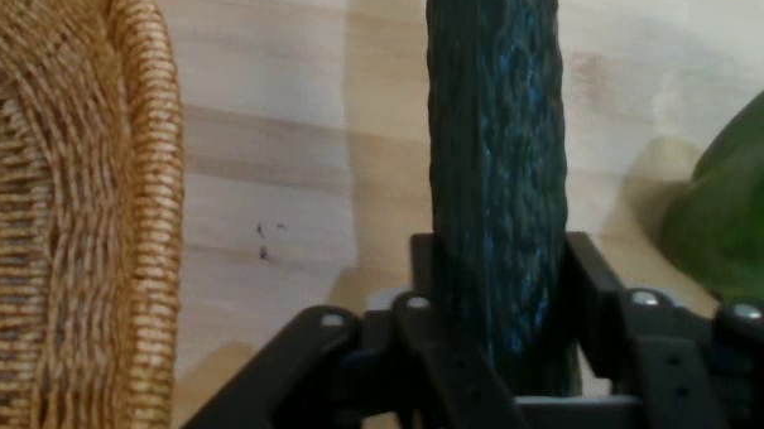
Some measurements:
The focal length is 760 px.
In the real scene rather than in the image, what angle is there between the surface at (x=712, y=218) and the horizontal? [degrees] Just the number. 84
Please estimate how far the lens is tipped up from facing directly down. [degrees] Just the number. 19
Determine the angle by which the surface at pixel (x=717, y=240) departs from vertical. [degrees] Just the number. 9
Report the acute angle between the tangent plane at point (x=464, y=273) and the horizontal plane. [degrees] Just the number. 47
